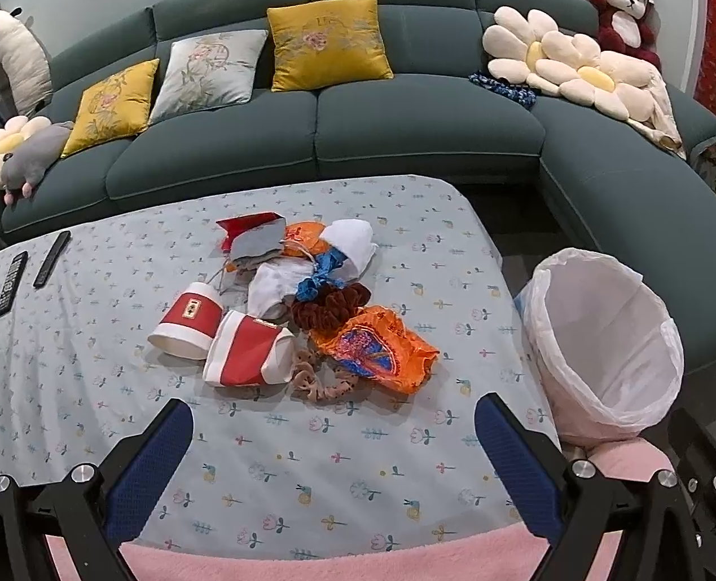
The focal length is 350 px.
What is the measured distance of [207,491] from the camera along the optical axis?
27.0 centimetres

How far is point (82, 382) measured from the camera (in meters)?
0.340

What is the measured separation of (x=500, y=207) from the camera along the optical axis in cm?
122.7

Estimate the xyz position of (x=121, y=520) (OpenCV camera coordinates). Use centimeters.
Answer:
(-5.7, 5.7, 5.6)

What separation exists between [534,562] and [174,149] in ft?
3.897

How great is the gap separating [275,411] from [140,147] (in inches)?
42.04

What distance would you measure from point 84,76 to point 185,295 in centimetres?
169.2

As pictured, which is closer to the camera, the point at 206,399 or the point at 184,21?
the point at 206,399

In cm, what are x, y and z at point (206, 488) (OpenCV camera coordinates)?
(-14.2, 19.2, 27.2)

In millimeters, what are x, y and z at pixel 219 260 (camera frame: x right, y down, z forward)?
(-201, -45, 476)

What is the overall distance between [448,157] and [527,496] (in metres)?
0.977

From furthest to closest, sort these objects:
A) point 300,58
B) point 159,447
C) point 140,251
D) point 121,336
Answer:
point 300,58, point 140,251, point 121,336, point 159,447

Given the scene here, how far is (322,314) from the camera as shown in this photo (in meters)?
0.361

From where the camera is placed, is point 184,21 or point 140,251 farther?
point 184,21

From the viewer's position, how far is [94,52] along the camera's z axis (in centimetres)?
100.5

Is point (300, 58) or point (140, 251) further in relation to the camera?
point (300, 58)

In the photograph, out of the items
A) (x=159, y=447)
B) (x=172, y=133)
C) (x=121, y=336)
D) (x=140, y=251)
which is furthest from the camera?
(x=172, y=133)

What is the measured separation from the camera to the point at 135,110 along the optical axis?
3.316 feet

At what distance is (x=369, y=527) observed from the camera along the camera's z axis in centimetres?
25.2

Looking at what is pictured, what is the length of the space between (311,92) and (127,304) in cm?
100.0

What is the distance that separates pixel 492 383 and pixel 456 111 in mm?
854

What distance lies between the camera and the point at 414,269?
445 mm

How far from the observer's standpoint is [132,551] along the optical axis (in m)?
0.207
